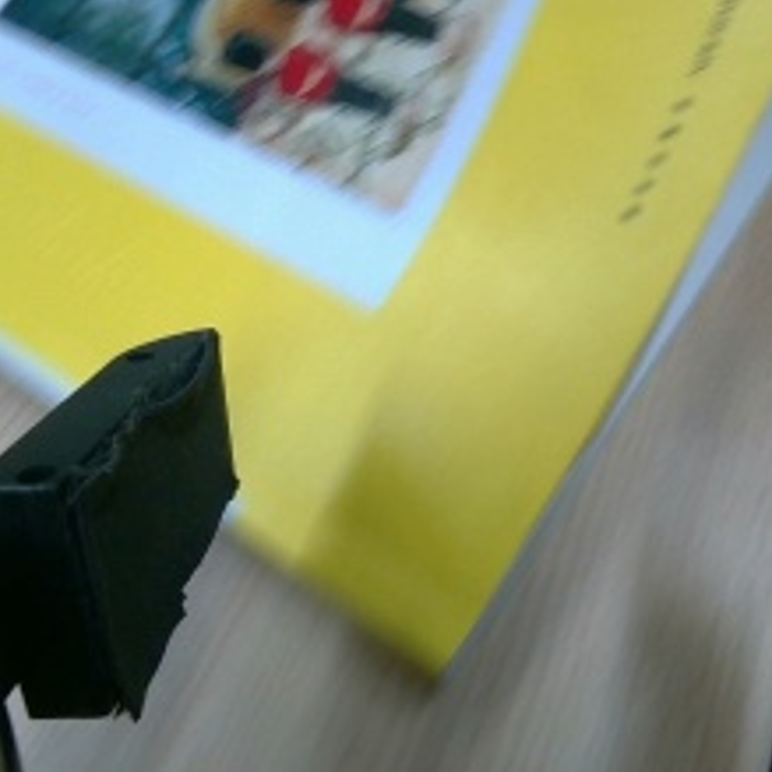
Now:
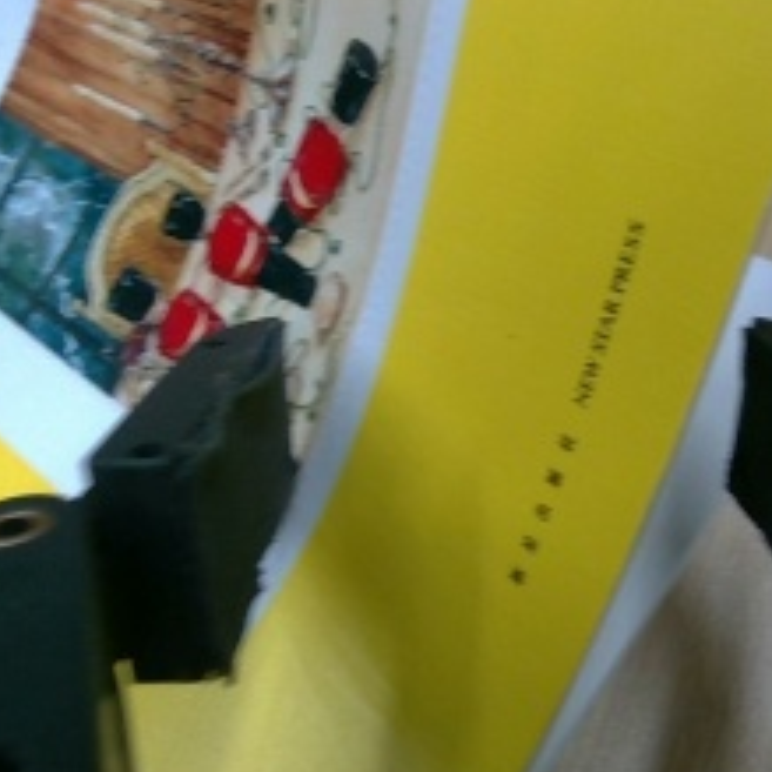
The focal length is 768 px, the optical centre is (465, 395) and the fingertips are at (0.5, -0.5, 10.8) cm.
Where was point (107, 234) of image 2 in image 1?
[215, 4]
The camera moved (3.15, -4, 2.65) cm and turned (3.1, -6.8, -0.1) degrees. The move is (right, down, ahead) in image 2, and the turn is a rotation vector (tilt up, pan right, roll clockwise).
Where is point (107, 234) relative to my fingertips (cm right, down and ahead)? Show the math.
Match in image 1: (215, 4)
Lens distortion: small
Without the rotation = (215, 4) rotated by (-3.1, 6.8, 0.1) degrees = (318, 65)
Disparity in x = 318 - 107 = 211 px
Pixels from centre = 318 - 465 = -147 px
Depth = (focal length * move right - pixels from centre * move ahead) / disparity = (768 * 3.15 - (-147) * 2.65) / 211 = (2419.2 - (-389.55)) / 211 = 2808.75 / 211 = 13.3 cm
Right of the camera = (x - centre x) * depth / focal length = (107 - 465) * 13.3 / 768 = -6.2 cm
Down from the camera = (y - centre y) * depth / focal length = (234 - 395) * 13.3 / 768 = -2.8 cm
From the fingertips = (right, down, depth) - fingertips = (-6.2, -2.8, 13.3) - (0.5, -0.5, 10.8) = (-6.7, -2.3, 2.5) cm
Is that point where the fingertips would close? no
